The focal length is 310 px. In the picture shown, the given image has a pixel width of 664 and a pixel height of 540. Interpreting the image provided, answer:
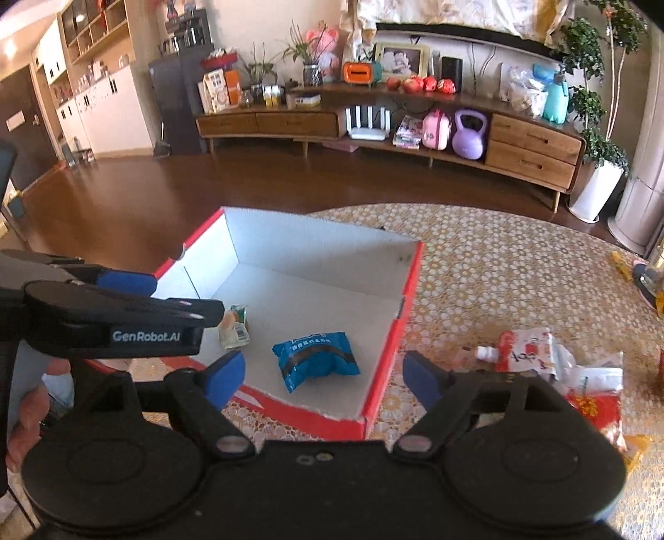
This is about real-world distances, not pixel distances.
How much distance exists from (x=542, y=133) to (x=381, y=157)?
1.008 metres

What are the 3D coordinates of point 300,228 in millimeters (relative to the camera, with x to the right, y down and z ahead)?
(-32, -70, 387)

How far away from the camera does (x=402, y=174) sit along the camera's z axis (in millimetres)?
1650

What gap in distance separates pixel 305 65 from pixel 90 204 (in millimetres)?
2059

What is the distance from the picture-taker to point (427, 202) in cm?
143.6

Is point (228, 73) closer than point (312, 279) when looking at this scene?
No

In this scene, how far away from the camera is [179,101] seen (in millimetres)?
1895

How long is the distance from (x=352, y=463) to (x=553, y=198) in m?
1.837

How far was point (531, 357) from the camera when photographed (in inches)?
11.40

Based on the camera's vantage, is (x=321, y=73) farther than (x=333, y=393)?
Yes

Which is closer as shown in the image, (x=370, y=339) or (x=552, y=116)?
(x=370, y=339)

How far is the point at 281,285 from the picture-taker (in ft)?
1.450

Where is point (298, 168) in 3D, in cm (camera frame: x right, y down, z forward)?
(-16.9, -71.0, 180.8)

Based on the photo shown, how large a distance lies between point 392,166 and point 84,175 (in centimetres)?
343.7

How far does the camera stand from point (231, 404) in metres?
0.320

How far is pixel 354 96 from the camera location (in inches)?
61.41

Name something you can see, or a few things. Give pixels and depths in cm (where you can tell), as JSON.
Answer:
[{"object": "blue packet", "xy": [316, 359], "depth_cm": 31.3}, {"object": "green label", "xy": [235, 328], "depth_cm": 35.2}, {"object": "box", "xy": [399, 291]}, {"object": "snacks", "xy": [552, 366], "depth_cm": 26.9}]

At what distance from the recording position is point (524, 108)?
109.8 centimetres
